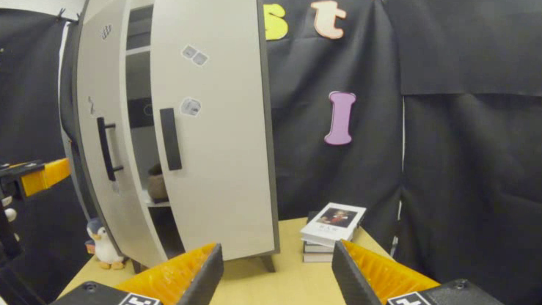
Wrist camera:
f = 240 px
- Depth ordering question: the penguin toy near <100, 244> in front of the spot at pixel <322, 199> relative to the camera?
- Yes.
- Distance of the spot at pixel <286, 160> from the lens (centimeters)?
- It's 115.8 cm away.
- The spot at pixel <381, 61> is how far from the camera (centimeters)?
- Roughly 105.2 cm from the viewpoint.
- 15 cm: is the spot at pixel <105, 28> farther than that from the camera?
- Yes.
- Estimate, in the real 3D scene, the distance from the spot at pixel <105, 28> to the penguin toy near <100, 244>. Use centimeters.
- The distance is about 73.2 cm.
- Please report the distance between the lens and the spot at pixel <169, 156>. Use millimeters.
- It's about 474 mm away.
